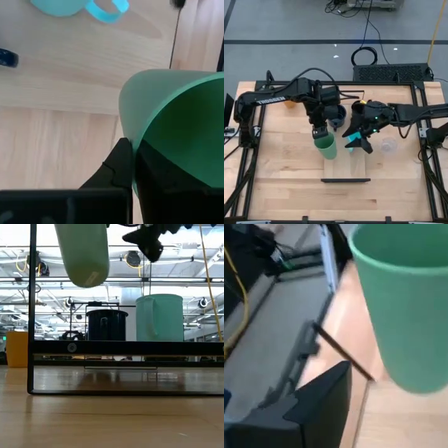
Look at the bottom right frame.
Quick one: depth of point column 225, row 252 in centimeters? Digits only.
248.7
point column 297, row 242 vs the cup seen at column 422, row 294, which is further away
point column 297, row 242
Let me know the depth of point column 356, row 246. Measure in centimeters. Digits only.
14.0
